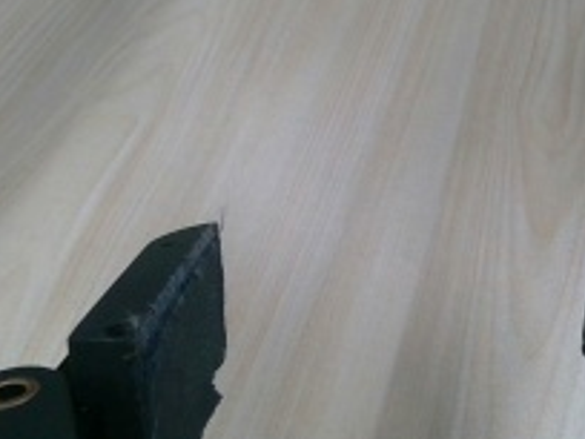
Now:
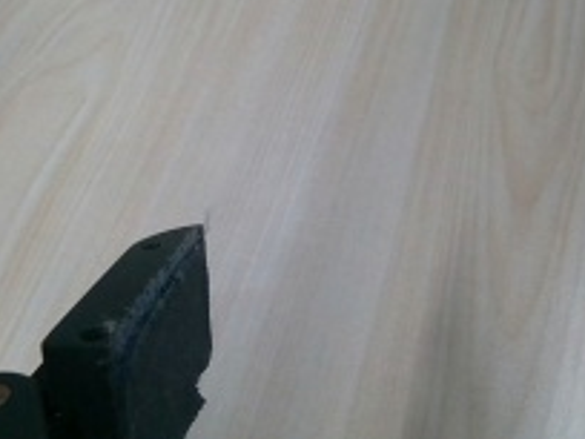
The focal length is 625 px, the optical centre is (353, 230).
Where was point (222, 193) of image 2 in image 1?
[263, 215]
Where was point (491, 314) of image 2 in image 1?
[511, 336]
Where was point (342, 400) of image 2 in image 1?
[372, 409]
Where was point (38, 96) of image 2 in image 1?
[94, 118]
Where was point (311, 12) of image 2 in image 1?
[347, 53]
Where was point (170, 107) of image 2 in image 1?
[216, 134]
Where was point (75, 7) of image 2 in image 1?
[129, 38]
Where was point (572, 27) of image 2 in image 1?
out of view
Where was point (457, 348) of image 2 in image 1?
[479, 366]
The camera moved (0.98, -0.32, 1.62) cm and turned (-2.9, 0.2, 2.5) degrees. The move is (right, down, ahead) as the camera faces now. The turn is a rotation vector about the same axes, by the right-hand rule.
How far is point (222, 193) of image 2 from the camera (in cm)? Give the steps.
Match in image 1: (263, 215)
Lens distortion: small
Corrected for the turn = (263, 215) rotated by (2.9, -0.2, -2.5) degrees = (259, 187)
Parallax in x = 259 - 222 = 37 px
Pixels from centre = 259 - 353 = -94 px
Depth = (focal length * move right - pixels from centre * move ahead) / parallax = (625 * 0.98 - (-94) * 1.62) / 37 = (612.5 - (-152.28)) / 37 = 764.78 / 37 = 20.7 cm
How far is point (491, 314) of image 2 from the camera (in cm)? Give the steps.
Match in image 1: (511, 336)
Lens distortion: small
Corrected for the turn = (511, 336) rotated by (2.9, -0.2, -2.5) degrees = (511, 297)
Parallax in x = 511 - 491 = 20 px
Pixels from centre = 511 - 353 = 158 px
Depth = (focal length * move right - pixels from centre * move ahead) / parallax = (625 * 0.98 - 158 * 1.62) / 20 = (612.5 - 255.96) / 20 = 356.54 / 20 = 17.8 cm
